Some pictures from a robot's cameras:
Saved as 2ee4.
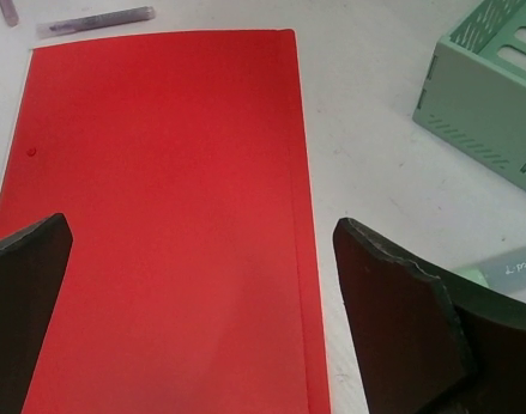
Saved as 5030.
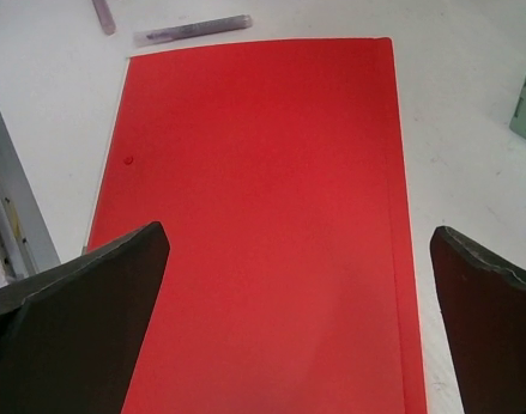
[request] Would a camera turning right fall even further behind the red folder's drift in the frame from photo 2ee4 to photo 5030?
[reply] No.
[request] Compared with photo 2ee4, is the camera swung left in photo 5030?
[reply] Yes.
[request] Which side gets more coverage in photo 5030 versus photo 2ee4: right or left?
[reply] Left.
